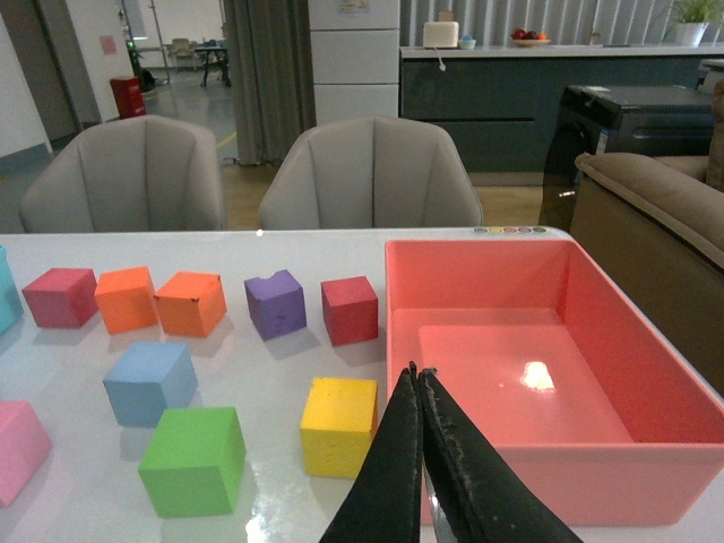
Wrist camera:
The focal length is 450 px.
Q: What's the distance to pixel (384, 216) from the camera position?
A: ~1077mm
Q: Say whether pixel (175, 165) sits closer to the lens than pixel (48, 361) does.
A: no
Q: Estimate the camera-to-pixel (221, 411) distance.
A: ~384mm
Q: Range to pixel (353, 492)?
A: ~65mm
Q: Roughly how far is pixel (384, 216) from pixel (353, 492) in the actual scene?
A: ~1028mm
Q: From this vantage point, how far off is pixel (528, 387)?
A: ~491mm
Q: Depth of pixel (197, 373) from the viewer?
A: ~525mm
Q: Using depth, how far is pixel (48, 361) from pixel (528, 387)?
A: ~572mm
